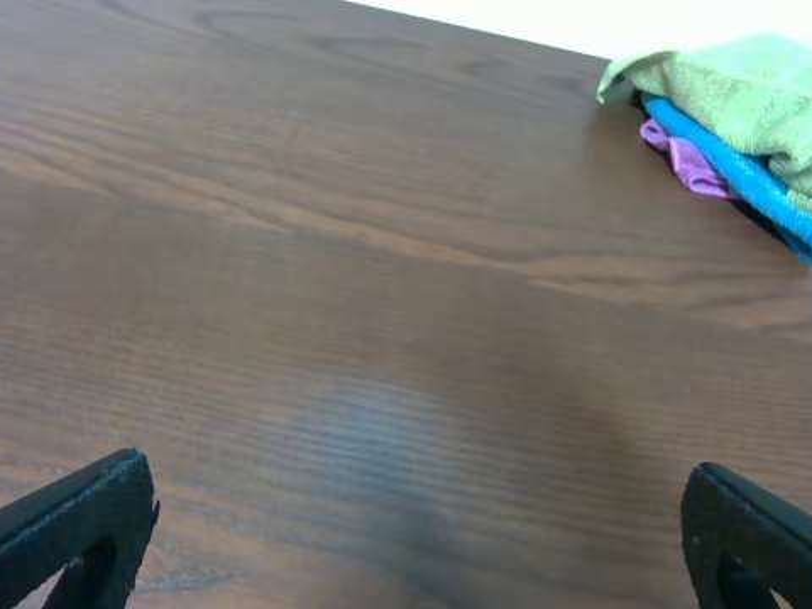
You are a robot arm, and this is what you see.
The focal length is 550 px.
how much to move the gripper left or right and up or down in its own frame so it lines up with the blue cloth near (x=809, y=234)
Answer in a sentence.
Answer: The in-plane displacement from the gripper axis to the blue cloth near (x=809, y=234) amounts to 260 mm right and 38 mm down.
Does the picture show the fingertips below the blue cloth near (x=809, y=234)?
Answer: Yes.
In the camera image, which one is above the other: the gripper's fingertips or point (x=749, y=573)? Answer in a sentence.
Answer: In the camera image, the gripper's fingertips are above point (x=749, y=573).
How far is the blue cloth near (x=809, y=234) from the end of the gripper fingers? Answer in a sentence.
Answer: The separation between the fingertips and the blue cloth near (x=809, y=234) measures 382 mm.
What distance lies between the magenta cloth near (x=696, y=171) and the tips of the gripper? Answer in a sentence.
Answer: The magenta cloth near (x=696, y=171) sits 402 mm from the gripper's fingertips.
